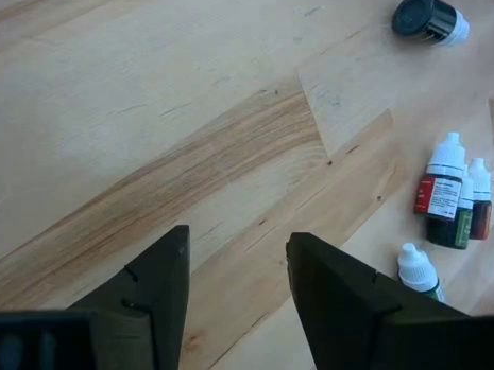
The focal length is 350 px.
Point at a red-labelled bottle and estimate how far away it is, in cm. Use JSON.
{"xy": [438, 193], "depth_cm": 18.0}
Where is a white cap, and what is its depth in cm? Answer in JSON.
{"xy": [416, 269], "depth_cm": 17.8}
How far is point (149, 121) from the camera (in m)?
0.112
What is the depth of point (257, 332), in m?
0.148
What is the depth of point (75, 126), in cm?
10.2
